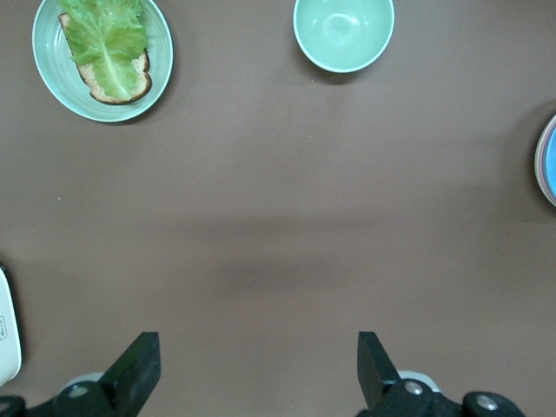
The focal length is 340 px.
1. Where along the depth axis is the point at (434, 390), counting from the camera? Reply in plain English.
The point at (434, 390) is at a depth of 10.3 centimetres.
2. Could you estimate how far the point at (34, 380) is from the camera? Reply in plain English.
Measured from the camera, the point at (34, 380) is 60.4 centimetres away.
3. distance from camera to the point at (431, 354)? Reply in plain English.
Looking through the camera, the point at (431, 354) is about 59.4 centimetres away.
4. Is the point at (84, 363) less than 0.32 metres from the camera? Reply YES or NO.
NO.
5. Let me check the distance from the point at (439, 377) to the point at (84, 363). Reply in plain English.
The 3D distance between the point at (439, 377) and the point at (84, 363) comes to 63.9 centimetres.
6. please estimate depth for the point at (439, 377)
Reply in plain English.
Seen from the camera, the point at (439, 377) lies at a depth of 60.3 centimetres.
